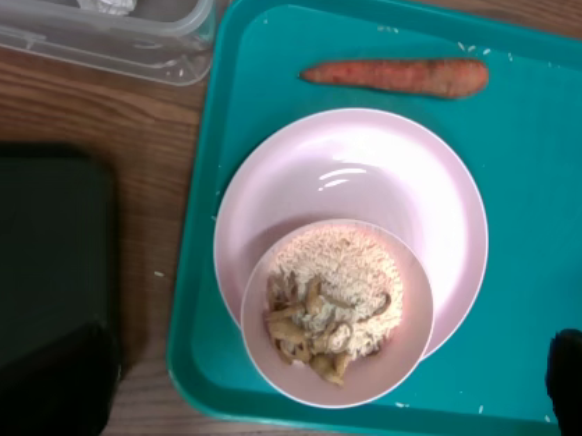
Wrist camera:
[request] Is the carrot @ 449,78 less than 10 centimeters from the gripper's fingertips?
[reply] No.
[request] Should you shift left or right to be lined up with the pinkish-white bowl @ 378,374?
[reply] right
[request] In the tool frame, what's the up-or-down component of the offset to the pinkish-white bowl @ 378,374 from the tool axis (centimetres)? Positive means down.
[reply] 17.2
